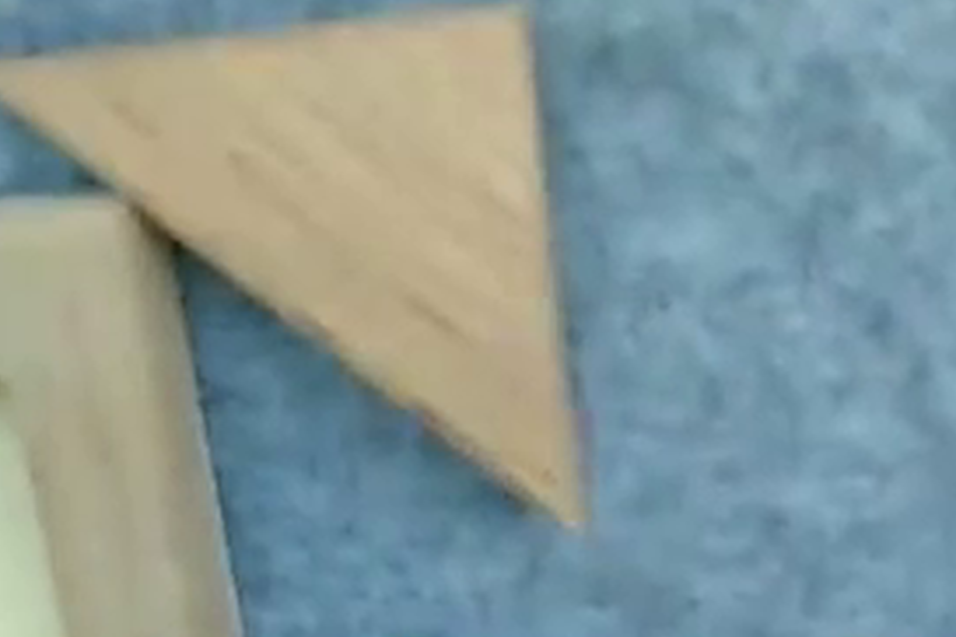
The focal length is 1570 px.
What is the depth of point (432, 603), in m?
0.114
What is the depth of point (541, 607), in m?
0.114
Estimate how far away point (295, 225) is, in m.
0.097
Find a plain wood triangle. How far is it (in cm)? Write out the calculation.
Pixel: (348, 166)
Opposite edges: (270, 304), (493, 7)
Size in pixels = sqrt((493 - 270)^2 + (304 - 7)^2) = 371 px
Real size: about 2.3 cm
Distance = focal length * real size / size in pixels = 1570 * 2.3 / 371 = 9.7 cm
